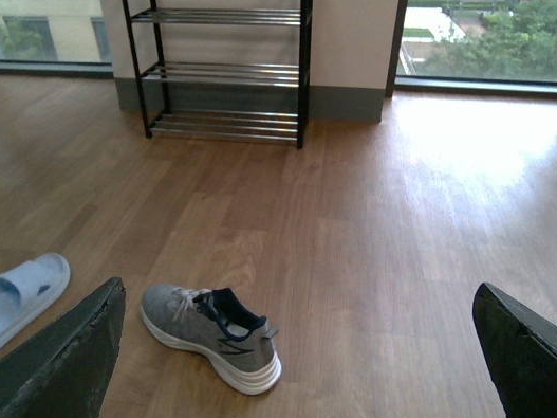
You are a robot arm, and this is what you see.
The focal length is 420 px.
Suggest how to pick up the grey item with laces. Grip it by the heel collar.
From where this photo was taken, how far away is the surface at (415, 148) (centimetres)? 132 cm
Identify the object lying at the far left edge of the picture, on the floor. It is a pale blue slide sandal.
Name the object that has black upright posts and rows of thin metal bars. It is an empty shelf rack.
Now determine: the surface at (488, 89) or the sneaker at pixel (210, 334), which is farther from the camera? the surface at (488, 89)
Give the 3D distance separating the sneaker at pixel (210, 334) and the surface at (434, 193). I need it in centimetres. 75 cm
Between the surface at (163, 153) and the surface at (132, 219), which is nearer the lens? the surface at (132, 219)
